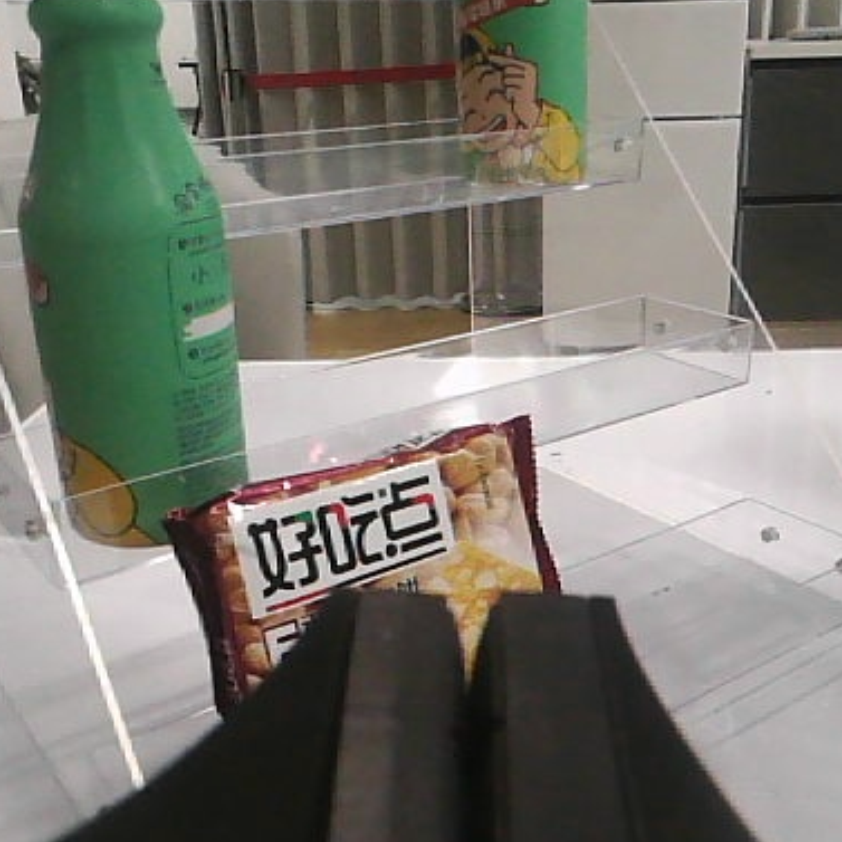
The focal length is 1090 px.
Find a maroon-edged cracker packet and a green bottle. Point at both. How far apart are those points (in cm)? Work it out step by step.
Maroon-edged cracker packet: at (365, 561), depth ≈ 37.0 cm
Green bottle: at (126, 269), depth ≈ 34.9 cm
Gap across the image ≈ 12.1 cm
Depth gap = 37.0 − 34.9 = 2.1 cm
Distance = √(gap across the image² + depth gap²) = √(12.1² + 2.1²) = 12.3 cm
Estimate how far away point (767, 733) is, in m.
0.438
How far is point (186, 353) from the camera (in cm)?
36.6
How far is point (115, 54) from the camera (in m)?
0.341
